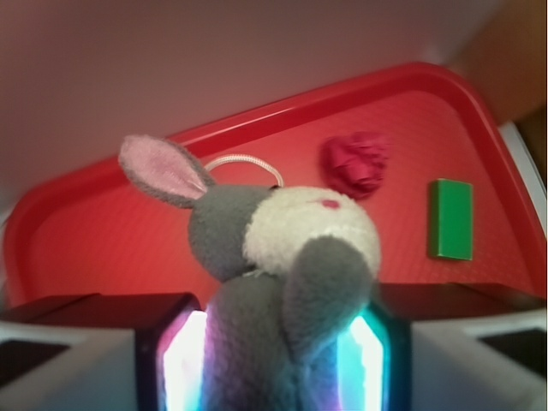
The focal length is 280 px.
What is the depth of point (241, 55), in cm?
17.5
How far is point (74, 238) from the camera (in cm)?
21.7
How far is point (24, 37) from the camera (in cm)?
11.5
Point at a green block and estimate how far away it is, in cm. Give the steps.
Pixel: (451, 214)
Opposite edges: (450, 257), (452, 180)
Apparent size = √((452 − 450)² + (257 − 180)²) = 77 px
True size ≈ 6.2 cm
Distance = focal length × true size / apparent size = 280 × 6.2 / 77 = 22.5 cm
